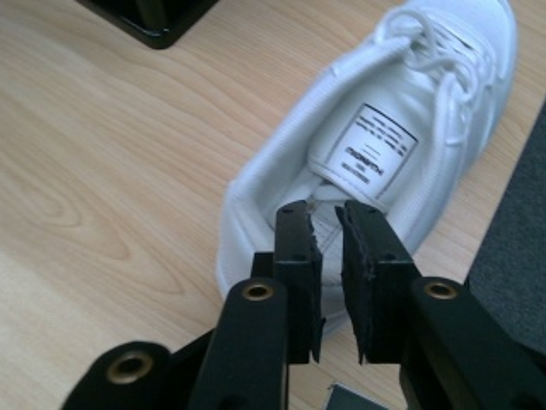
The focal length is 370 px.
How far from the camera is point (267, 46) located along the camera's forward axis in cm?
28.3

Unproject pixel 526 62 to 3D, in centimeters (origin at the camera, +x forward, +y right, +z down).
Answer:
(28.4, 20.4, -11.5)

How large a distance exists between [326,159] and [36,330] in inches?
7.21

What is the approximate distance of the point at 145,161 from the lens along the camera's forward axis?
248mm

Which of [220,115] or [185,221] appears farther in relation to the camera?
[220,115]

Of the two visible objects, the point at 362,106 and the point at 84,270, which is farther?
the point at 84,270

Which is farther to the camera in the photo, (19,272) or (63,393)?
(19,272)

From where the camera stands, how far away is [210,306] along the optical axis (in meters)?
0.217

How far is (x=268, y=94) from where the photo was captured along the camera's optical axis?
269 mm

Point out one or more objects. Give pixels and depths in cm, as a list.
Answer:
- sneaker (394, 146): 16.9 cm

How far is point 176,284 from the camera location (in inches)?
8.70

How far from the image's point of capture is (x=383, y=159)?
17.1 cm

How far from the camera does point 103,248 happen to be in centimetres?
22.7

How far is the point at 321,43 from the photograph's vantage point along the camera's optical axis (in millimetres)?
286

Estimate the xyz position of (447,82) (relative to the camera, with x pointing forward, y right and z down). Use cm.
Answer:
(14.9, 7.2, -5.0)

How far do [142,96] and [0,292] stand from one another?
0.148 m

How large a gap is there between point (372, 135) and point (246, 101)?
0.123 meters

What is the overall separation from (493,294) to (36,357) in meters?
0.976
